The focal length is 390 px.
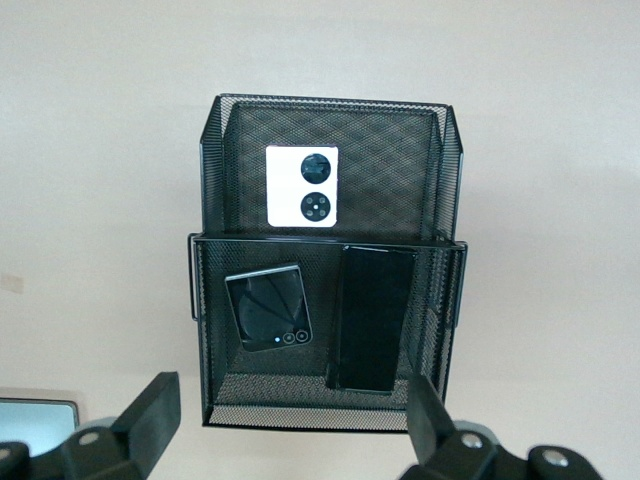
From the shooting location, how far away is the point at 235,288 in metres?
0.373

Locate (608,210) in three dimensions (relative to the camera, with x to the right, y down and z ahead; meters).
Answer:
(0.372, -0.041, 0.498)

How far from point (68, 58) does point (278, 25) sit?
25.1 cm

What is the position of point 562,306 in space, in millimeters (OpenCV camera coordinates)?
(330, 89, 528)

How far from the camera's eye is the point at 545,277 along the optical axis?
0.519m

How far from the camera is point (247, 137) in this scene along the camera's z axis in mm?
472

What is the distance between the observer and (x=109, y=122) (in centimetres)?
46.9

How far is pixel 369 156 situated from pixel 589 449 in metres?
0.553

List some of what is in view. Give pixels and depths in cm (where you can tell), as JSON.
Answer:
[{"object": "lilac phone", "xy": [302, 186], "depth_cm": 40.6}, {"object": "black two-tier mesh basket", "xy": [330, 104]}, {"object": "long black slab", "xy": [372, 318], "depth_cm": 39.6}, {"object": "small squarish black phone", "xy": [268, 307], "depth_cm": 37.7}]

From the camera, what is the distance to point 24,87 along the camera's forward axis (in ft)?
1.507

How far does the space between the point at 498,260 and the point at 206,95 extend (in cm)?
42.7

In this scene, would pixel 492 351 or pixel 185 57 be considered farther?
pixel 492 351

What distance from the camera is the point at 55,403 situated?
1.817 feet

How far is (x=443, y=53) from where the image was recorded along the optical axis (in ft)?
1.490

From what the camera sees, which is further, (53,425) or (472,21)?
(53,425)

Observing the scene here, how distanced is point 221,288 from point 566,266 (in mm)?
447

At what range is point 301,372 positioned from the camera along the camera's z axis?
48.7 cm
